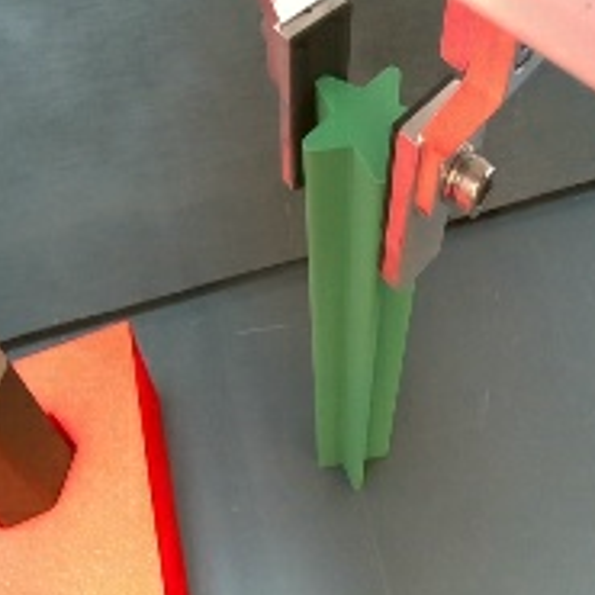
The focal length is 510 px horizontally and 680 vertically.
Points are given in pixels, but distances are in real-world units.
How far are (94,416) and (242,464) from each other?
72mm

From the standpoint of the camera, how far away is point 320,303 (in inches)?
6.55

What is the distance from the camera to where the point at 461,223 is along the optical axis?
0.31m

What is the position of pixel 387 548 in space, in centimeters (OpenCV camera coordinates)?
(4.1, 8.5, 22.4)

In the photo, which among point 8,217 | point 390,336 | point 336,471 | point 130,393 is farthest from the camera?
point 8,217

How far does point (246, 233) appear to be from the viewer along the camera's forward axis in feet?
0.95

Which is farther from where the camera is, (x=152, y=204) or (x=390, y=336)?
(x=152, y=204)

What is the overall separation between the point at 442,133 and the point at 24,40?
9.61 inches

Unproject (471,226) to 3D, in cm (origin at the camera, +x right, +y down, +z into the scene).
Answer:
(11.0, -3.3, 31.3)

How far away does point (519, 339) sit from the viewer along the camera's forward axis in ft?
0.89

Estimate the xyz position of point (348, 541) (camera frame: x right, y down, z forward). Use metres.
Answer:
(0.024, 0.084, 0.227)

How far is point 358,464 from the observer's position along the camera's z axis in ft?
0.72

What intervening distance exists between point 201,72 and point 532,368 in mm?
215

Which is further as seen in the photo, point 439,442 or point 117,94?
point 117,94

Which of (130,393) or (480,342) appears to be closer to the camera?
(130,393)

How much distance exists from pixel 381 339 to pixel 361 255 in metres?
0.04

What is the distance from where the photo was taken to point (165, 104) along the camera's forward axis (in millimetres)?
275

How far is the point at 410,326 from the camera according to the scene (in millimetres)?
280

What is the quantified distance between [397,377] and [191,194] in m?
0.15

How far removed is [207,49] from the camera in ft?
0.90

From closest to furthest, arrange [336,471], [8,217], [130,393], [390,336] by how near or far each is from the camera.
[390,336]
[130,393]
[336,471]
[8,217]

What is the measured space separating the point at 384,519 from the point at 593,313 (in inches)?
6.08

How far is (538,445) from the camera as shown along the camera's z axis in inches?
9.57
